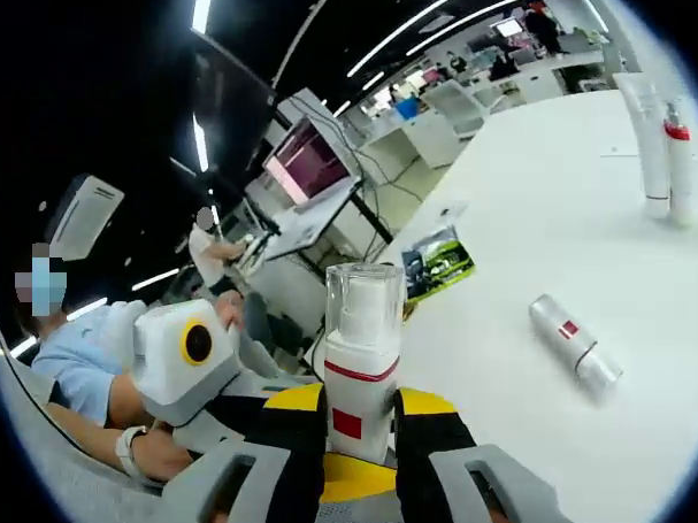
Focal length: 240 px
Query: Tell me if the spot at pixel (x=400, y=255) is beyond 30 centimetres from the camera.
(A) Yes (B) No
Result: A
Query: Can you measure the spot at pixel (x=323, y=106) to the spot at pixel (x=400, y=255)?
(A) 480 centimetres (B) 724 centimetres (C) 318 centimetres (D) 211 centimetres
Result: A
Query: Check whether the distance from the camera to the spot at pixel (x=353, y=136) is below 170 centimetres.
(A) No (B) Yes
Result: A
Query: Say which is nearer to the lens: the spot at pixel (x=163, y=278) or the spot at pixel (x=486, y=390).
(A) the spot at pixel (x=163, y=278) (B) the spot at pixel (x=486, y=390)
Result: B
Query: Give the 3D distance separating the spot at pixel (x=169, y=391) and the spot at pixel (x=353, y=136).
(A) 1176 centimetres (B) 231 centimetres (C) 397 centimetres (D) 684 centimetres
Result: C
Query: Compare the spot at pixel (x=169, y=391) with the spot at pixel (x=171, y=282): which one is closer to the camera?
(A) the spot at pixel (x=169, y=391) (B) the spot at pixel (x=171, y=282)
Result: A
